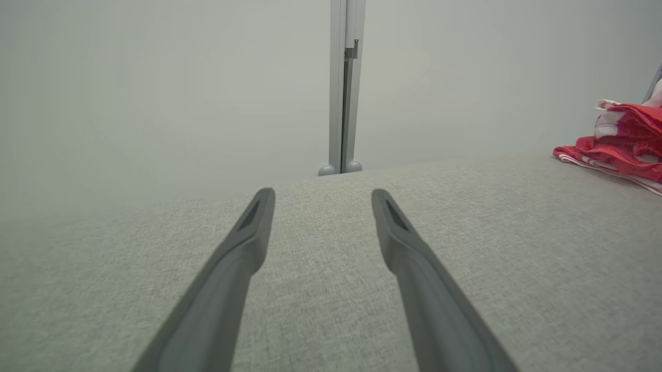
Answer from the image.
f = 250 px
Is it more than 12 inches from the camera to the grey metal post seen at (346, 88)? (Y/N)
Y

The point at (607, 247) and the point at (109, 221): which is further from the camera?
the point at (109, 221)

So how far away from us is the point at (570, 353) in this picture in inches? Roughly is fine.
4 inches

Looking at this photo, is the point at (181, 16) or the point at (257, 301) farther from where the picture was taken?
the point at (181, 16)

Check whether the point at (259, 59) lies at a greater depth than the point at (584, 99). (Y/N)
N

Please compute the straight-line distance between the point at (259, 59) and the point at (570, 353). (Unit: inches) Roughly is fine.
20 inches

